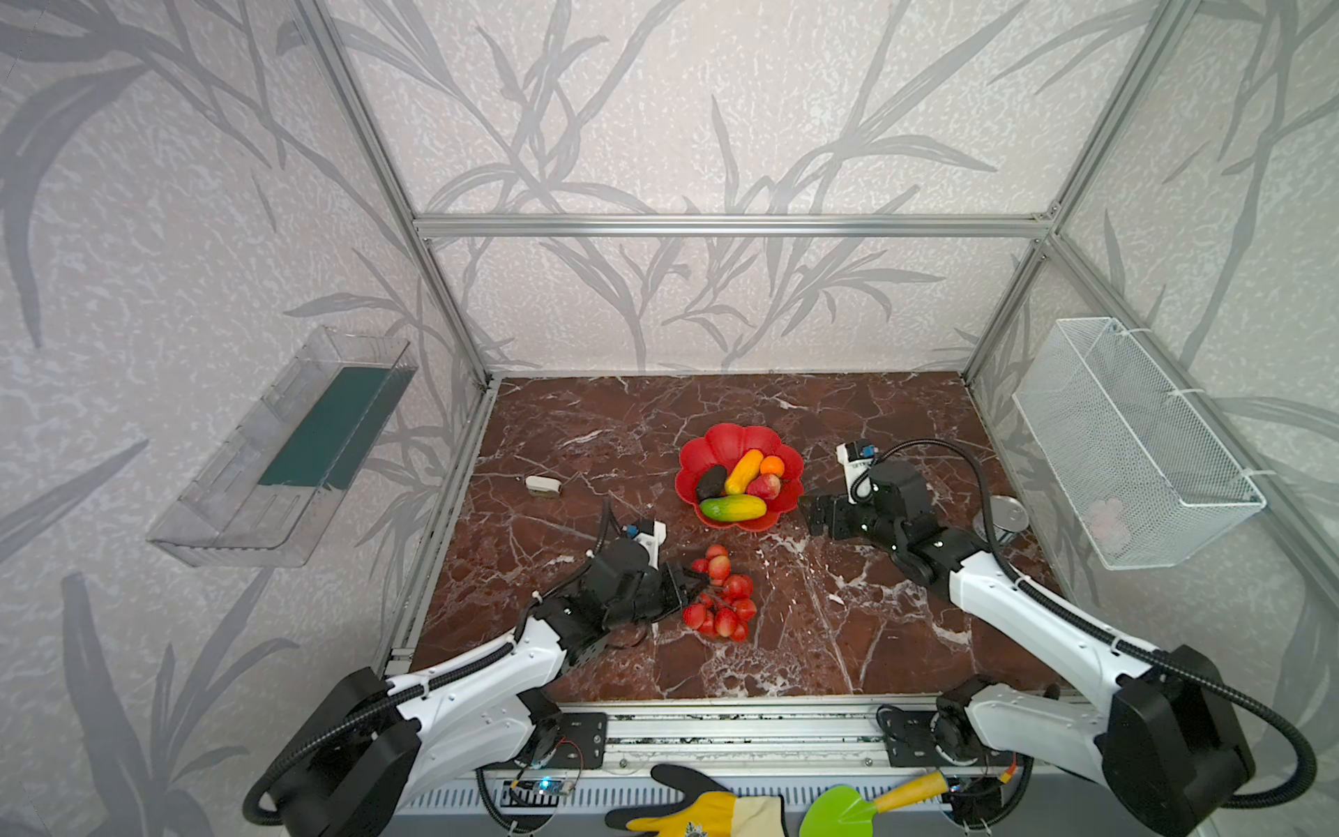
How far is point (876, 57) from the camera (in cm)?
78.1
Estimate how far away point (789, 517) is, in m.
0.997
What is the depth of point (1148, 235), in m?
0.792
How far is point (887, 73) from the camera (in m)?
0.800
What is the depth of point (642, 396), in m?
1.201
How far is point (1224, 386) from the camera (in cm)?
68.0
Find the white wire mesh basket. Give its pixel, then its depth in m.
(1132, 487), 0.792 m
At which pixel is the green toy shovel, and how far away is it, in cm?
(836, 811), 70.0 cm
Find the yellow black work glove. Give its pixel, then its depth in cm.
(705, 808), 68.2 cm
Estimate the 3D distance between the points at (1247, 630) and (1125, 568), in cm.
13.1
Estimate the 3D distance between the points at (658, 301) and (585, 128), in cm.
36.7
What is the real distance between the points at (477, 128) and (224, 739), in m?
0.913
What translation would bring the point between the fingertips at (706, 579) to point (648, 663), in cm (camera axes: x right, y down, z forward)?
-9.3, 14.0, 1.1
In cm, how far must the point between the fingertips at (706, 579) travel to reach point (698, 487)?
20.8
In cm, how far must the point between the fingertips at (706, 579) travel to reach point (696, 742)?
23.5
